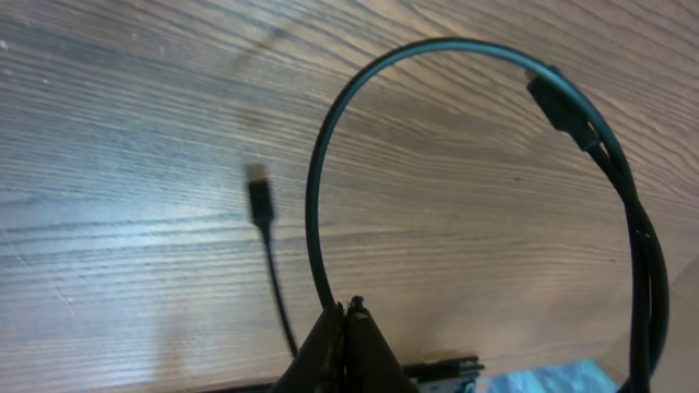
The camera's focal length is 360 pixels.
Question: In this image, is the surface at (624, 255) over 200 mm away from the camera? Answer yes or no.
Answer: yes

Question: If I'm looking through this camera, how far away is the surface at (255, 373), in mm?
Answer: 351 mm

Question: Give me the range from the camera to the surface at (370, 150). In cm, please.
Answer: 26.2 cm

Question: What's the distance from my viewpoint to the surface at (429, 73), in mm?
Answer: 246 mm

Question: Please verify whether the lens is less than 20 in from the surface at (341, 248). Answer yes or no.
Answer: yes

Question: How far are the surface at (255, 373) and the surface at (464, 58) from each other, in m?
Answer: 0.341 m

